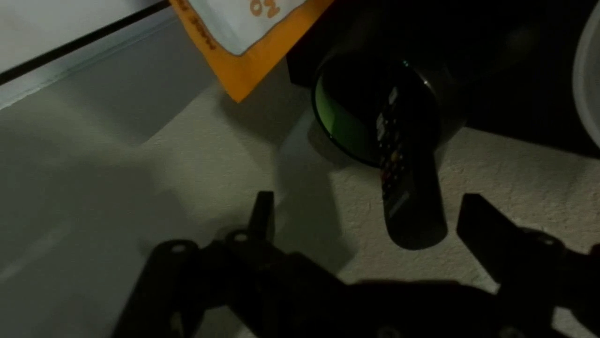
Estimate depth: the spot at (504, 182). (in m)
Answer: 0.258
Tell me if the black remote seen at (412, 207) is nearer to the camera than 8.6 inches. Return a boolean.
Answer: True
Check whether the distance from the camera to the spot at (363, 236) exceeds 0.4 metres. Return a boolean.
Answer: False
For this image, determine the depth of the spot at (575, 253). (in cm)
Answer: 11.7
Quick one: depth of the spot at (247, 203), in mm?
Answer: 278
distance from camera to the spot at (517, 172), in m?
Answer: 0.263
